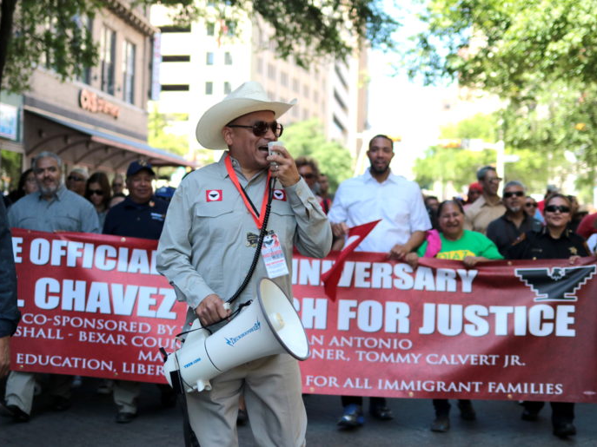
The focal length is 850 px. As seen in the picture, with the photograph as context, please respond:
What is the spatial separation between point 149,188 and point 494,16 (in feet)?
30.3

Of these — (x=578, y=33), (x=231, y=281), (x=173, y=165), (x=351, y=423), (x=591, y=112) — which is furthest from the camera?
(x=173, y=165)

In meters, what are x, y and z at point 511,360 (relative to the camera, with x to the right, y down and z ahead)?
(1.64, 1.06, 6.56)

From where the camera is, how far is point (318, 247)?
3.86m

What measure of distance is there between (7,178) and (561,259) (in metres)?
18.1

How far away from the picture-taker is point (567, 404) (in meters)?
6.57

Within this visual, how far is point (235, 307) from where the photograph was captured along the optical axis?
375 centimetres

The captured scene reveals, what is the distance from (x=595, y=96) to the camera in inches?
760

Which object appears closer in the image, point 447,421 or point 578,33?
point 447,421

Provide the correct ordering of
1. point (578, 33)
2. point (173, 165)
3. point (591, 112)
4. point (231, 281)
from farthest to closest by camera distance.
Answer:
1. point (173, 165)
2. point (591, 112)
3. point (578, 33)
4. point (231, 281)

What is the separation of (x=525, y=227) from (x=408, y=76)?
27.0 feet

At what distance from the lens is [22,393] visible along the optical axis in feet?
21.1

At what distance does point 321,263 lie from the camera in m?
6.87

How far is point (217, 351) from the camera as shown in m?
3.45

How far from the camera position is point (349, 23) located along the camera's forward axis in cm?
1703

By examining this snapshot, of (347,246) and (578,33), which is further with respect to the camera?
(578,33)

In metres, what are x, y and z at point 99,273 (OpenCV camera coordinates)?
(-1.60, 0.40, 6.78)

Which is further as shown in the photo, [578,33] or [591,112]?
[591,112]

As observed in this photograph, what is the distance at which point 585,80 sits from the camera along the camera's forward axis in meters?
14.5

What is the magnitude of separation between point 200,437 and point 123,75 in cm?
2874

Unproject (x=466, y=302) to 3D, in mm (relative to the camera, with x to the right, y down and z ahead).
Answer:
(1320, 623, 6694)

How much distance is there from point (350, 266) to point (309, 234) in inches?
116

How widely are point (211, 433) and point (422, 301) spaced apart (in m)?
3.24
